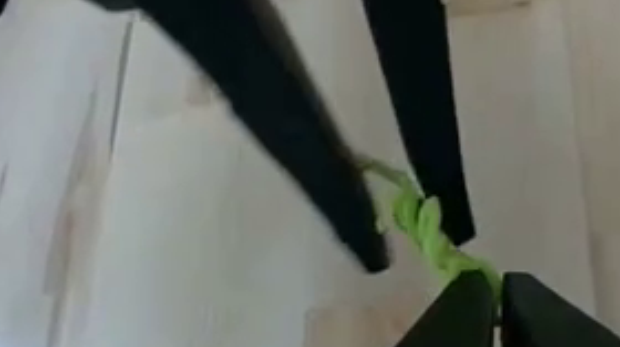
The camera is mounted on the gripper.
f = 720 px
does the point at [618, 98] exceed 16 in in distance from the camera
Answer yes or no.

no

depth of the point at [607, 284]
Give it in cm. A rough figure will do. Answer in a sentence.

Looking through the camera, the point at [607, 284] is about 18 cm away.

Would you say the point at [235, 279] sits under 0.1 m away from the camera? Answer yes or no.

no

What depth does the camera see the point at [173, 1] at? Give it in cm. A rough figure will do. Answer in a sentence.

From the lens, the point at [173, 1] is about 11 cm away.

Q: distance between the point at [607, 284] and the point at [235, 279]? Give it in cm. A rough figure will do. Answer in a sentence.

Going straight from the point at [607, 284] to the point at [235, 279] covers 12 cm.

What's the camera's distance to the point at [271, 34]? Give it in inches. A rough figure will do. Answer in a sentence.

From the lens, the point at [271, 34] is about 4 in away.

